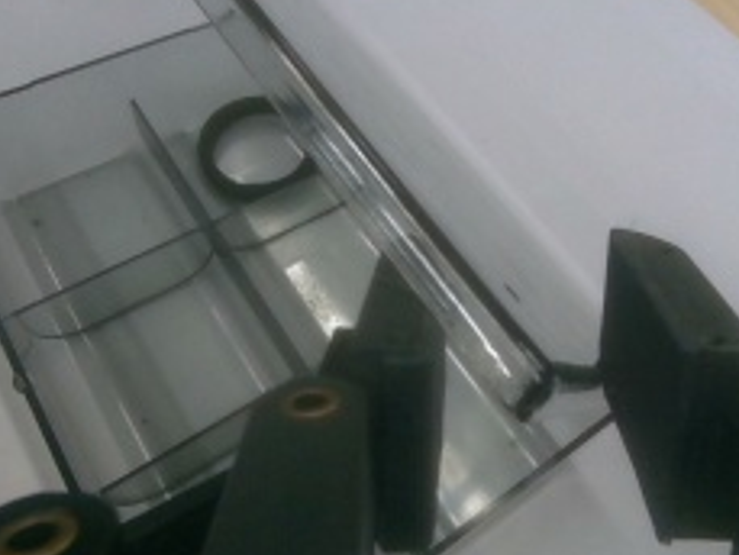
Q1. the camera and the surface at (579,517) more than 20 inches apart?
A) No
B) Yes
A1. A) No

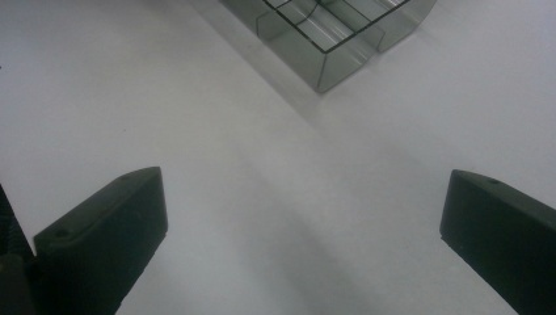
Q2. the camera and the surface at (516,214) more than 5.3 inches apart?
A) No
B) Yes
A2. A) No

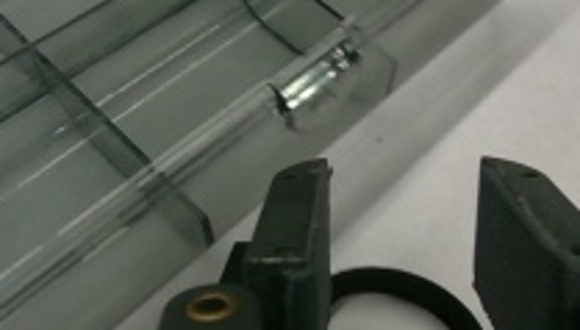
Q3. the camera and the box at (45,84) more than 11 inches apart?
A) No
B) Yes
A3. A) No

